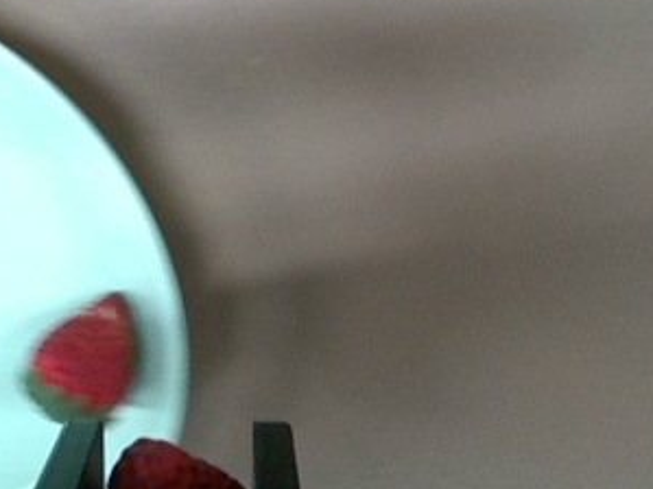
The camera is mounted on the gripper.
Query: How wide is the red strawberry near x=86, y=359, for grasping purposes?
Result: 3.3 cm
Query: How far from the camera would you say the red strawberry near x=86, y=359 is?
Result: 22.8 cm
